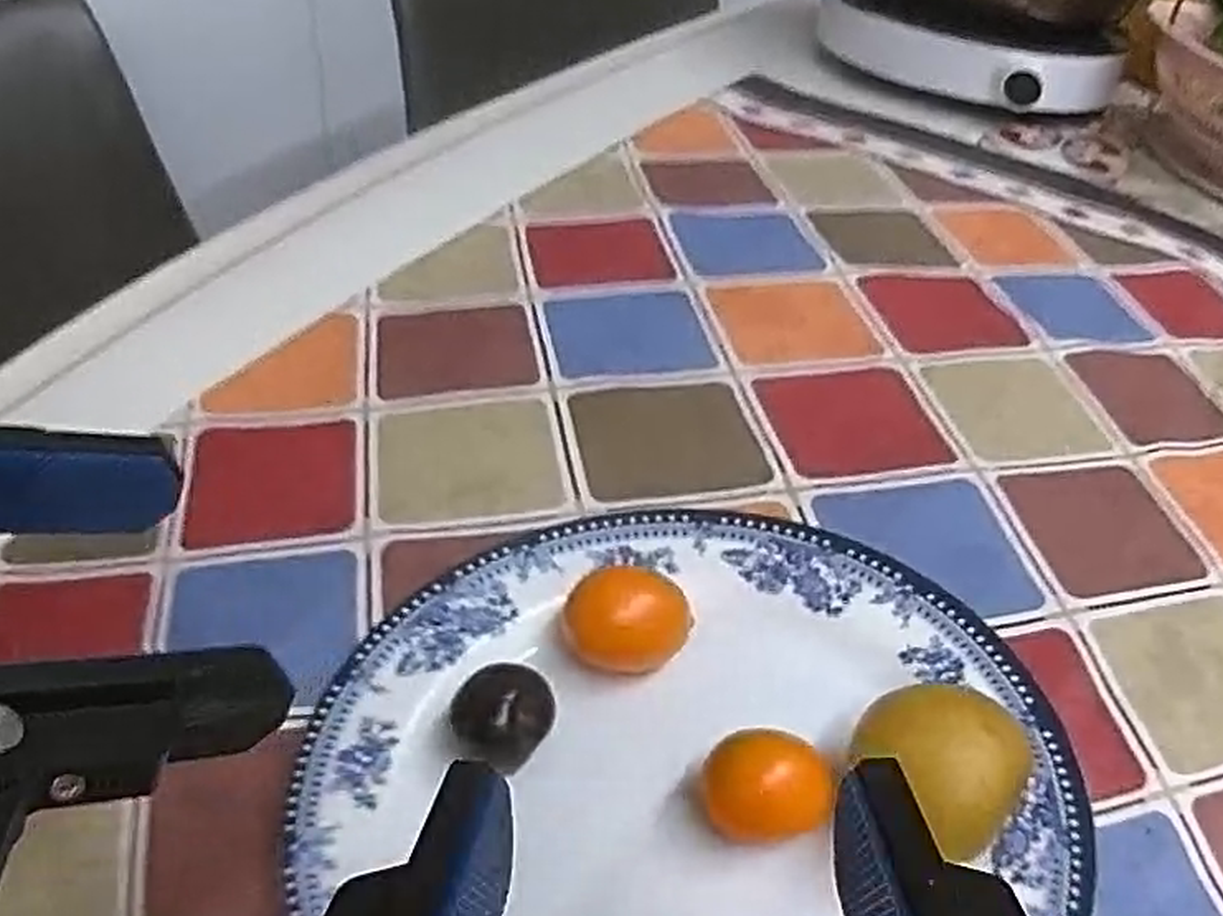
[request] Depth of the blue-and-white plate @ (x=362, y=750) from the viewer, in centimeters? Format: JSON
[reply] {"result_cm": 26.7}
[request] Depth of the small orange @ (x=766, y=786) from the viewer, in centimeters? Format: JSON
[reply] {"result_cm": 24.9}
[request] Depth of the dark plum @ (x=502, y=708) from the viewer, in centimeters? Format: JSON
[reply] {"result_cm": 26.5}
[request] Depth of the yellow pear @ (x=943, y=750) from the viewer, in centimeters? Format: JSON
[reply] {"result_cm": 23.6}
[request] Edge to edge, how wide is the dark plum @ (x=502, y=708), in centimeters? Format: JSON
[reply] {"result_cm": 3.1}
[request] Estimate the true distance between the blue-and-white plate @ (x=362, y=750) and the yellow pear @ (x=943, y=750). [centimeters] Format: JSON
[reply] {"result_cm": 15.5}
